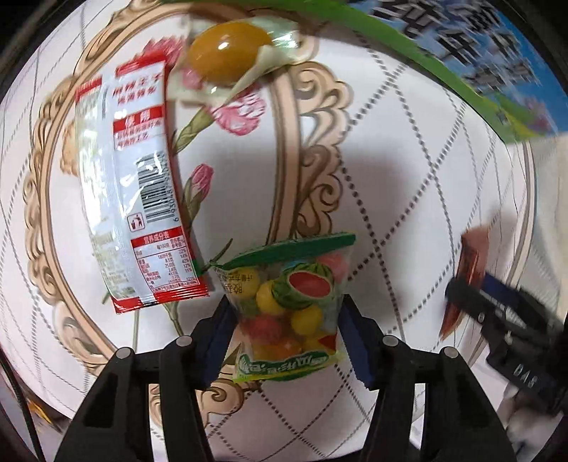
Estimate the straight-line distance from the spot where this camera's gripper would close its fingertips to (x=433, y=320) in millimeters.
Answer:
149

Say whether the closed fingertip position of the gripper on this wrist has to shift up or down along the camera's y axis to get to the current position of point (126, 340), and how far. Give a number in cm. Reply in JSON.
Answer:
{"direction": "down", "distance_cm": 3.2}

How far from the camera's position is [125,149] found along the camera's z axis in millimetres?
87

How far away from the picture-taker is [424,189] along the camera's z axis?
13.2 cm

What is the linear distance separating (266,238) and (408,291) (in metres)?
0.115

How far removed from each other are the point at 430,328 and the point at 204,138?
0.777ft

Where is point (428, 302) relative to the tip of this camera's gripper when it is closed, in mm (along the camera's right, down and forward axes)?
(124, 19, 23)

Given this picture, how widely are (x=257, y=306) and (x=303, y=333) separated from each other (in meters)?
0.028

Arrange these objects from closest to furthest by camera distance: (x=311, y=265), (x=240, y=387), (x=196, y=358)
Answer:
1. (x=196, y=358)
2. (x=311, y=265)
3. (x=240, y=387)

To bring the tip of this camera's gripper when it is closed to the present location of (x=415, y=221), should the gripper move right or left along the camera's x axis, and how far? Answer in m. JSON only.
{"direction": "right", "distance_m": 0.092}

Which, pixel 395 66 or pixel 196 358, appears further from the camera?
pixel 395 66

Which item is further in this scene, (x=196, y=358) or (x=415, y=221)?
(x=415, y=221)

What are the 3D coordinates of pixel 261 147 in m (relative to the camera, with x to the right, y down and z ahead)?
(-0.013, -0.049, 0.109)

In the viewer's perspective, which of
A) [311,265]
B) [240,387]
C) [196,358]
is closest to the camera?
[196,358]

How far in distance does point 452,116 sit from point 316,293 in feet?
0.605

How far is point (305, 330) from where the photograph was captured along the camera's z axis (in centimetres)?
10.5

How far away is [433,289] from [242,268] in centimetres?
15.8

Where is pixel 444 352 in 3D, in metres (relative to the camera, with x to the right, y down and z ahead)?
(0.064, 0.046, 0.062)

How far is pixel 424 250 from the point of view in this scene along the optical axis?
141 millimetres

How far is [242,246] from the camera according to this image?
0.388ft

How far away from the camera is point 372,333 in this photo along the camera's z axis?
0.081 metres

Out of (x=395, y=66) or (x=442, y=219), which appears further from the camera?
(x=442, y=219)

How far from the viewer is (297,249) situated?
0.316 ft

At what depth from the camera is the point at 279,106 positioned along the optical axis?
0.350 ft

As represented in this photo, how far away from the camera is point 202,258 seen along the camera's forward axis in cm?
11.6

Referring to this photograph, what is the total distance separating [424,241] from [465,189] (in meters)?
0.071

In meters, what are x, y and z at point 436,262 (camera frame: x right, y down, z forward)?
(0.123, 0.018, 0.146)
